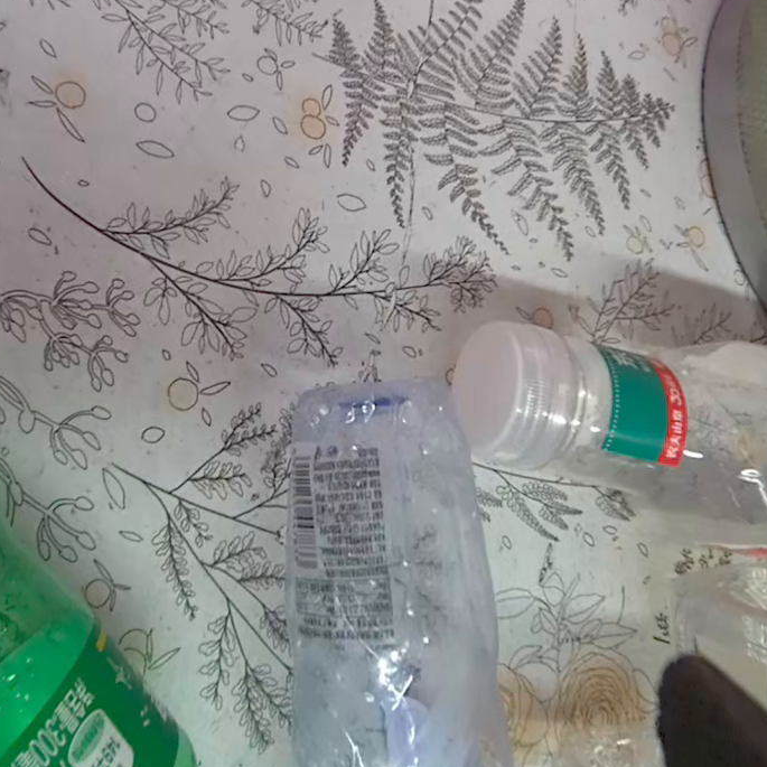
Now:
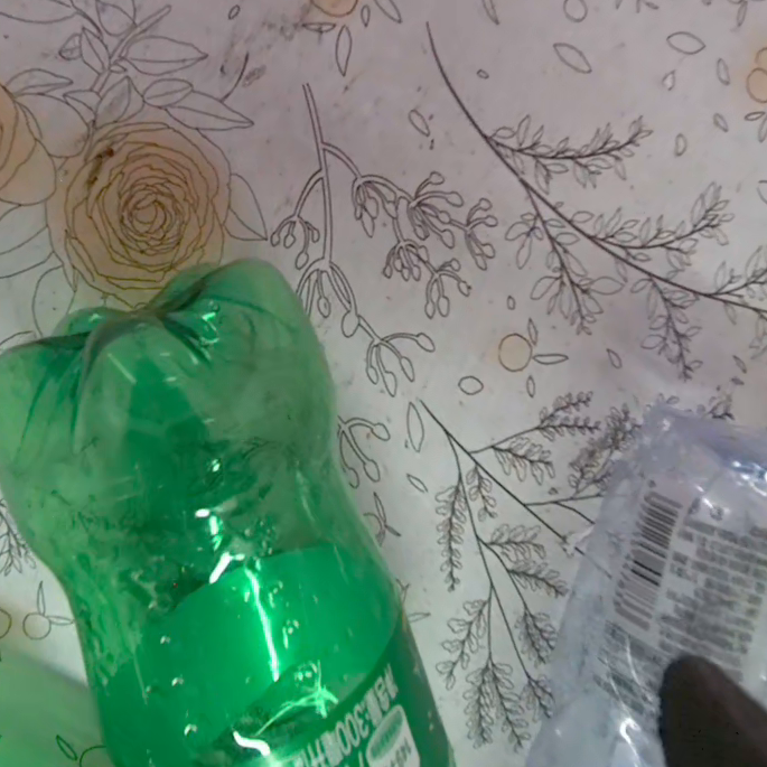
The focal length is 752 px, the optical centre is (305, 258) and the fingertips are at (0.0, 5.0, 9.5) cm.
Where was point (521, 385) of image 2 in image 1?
[197, 419]
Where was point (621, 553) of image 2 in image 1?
[293, 518]
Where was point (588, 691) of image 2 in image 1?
[300, 644]
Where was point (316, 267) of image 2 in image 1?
out of view
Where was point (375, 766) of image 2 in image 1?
out of view
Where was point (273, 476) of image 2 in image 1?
out of view
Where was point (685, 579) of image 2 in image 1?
[327, 512]
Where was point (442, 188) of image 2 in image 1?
[77, 282]
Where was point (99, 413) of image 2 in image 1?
out of view
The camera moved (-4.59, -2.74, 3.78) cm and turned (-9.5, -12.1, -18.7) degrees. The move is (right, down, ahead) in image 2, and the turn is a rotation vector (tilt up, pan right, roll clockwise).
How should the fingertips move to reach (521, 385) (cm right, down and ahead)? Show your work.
In image 1: (197, 419)
Lens distortion: small
With the camera's turn undone = (197, 419) rotated by (9.5, 12.1, 18.7) degrees = (330, 276)
Parallax in x = 330 − 521 = -191 px
Pixels from centre = 330 − 305 = 25 px
Depth = (focal length × move right − pixels from centre × move ahead) / parallax = (752 × (-4.59) − 25 × 3.78) / (-191) = (-3451.68 − 94.5) / (-191) = -3546.18 / (-191) = 18.6 cm
Right of the camera ≈ 5.3 cm
Down from the camera ≈ 2.9 cm
Offset = (right, down, depth) − fingertips = (5.3, 2.9, 18.6) − (0.0, 5.0, 9.5) = (5.3, -2.1, 9.1) cm
Is that point where the fingertips would close? no
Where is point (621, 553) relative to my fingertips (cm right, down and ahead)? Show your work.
In image 1: (293, 518)
Lens distortion: small
With the camera's turn undone = (293, 518) rotated by (9.5, 12.1, 18.7) degrees = (387, 397)
Parallax in x = 387 − 621 = -234 px
Pixels from centre = 387 − 305 = 82 px
Depth = (focal length × move right − pixels from centre × move ahead) / parallax = (752 × (-4.59) − 82 × 3.78) / (-234) = (-3451.68 − 309.96) / (-234) = -3761.64 / (-234) = 16.1 cm
Right of the camera ≈ 6.8 cm
Down from the camera ≈ 5.9 cm
Offset = (right, down, depth) − fingertips = (6.8, 5.9, 16.1) − (0.0, 5.0, 9.5) = (6.8, 0.9, 6.6) cm
Is that point where the fingertips would close? no
